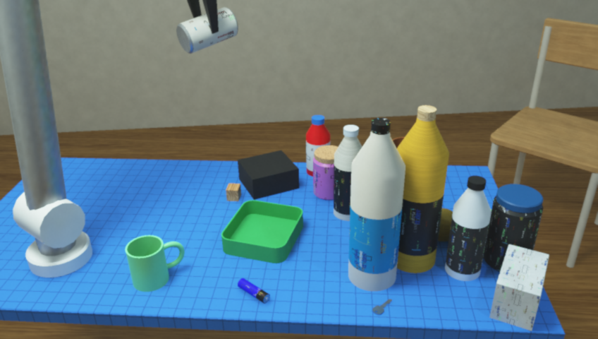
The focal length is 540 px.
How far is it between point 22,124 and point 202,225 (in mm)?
408

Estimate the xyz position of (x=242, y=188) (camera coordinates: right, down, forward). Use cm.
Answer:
(-13.5, 4.4, 128.8)

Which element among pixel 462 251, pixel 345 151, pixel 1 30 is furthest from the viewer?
pixel 345 151

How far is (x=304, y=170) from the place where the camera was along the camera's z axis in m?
1.357

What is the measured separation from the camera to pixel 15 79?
0.875 metres

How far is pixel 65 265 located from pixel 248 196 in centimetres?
41.7

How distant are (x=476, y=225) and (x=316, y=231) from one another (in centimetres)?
33.6

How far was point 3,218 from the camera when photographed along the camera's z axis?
1.196m

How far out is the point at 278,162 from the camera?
128.0 cm

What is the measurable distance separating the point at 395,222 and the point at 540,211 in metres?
0.261

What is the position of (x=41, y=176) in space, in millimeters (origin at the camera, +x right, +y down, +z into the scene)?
(-451, 12, 948)

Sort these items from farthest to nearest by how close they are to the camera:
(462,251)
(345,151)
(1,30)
(345,151), (462,251), (1,30)

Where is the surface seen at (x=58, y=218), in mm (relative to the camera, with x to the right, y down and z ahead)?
(-433, 88, 979)

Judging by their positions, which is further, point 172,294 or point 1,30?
point 172,294

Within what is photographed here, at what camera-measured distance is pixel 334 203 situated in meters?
1.166

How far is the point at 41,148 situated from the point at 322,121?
23.98 inches

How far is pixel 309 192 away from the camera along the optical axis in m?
1.266

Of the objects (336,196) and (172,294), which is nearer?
(172,294)

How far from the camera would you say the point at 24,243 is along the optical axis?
43.90 inches

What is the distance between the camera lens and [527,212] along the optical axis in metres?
0.933

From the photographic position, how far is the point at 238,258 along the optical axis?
1059 mm

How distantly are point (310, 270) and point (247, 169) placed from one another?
0.331 metres

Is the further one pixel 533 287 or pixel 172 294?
pixel 172 294
